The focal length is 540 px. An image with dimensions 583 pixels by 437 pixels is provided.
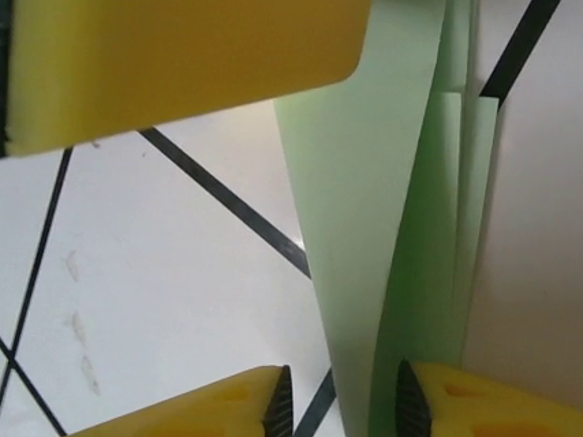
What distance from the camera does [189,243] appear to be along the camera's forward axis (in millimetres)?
128

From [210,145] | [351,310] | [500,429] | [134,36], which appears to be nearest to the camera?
[134,36]

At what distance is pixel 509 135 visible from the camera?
0.262 ft

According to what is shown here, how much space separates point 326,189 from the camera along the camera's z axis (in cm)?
10.0

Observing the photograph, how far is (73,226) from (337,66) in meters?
0.12

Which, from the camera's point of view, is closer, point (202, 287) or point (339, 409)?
point (339, 409)

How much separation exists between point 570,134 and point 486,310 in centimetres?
3.0

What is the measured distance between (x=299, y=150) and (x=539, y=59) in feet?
0.15

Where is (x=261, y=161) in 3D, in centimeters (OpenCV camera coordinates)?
(-0.6, -1.2, 11.1)

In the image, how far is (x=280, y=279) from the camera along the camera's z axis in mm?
112

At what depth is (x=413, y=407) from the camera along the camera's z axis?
0.08 m

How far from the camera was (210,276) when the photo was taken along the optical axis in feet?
0.41

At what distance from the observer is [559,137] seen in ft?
0.25

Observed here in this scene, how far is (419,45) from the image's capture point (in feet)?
0.28

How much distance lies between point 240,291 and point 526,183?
0.07m

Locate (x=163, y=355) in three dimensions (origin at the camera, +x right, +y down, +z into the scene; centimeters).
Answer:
(-3.1, 3.4, 13.8)

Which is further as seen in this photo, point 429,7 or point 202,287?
point 202,287

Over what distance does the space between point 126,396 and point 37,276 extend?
5.1 centimetres

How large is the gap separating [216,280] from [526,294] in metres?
0.07

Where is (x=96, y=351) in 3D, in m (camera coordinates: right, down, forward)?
(-0.054, 0.037, 0.156)

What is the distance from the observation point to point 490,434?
0.229ft

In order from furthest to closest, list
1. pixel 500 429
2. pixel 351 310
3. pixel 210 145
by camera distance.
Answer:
pixel 210 145 → pixel 351 310 → pixel 500 429

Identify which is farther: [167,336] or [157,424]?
[167,336]
